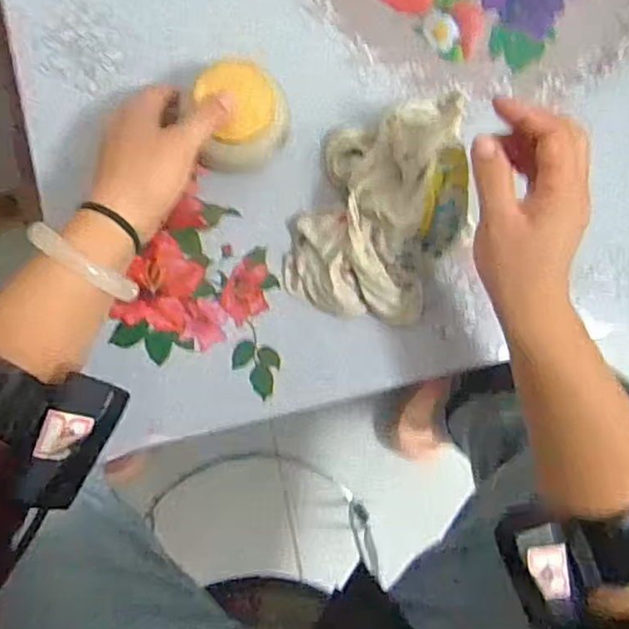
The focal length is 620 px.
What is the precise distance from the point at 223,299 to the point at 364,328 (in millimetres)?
112

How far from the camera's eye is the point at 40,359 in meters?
0.351

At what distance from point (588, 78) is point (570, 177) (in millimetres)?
212

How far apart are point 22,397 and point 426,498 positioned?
656 mm

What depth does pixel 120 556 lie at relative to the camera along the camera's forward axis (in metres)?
0.475

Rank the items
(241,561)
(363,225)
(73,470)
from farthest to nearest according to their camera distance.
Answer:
(241,561) > (363,225) > (73,470)

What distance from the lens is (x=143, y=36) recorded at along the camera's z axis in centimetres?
46.7

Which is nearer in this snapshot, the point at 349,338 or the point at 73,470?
the point at 73,470

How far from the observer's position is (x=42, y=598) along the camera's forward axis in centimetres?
44.0

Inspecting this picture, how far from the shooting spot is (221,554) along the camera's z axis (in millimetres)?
859

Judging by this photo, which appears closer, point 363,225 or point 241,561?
point 363,225

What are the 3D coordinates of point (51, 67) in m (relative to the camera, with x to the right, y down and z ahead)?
(-0.202, -0.191, 0.460)

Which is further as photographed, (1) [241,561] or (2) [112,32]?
(1) [241,561]

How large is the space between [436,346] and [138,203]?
0.844 ft

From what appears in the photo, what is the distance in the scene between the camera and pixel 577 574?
372mm

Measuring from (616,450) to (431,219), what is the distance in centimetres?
18.0

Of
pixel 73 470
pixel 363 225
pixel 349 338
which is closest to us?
pixel 73 470

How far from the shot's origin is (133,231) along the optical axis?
1.215 feet

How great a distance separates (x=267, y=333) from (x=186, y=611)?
0.219 m

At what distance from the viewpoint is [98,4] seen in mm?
462

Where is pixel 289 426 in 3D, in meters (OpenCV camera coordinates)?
(-0.035, 0.156, 0.908)

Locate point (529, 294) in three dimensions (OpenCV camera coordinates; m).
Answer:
(0.125, -0.013, 0.358)

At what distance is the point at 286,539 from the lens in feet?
2.917
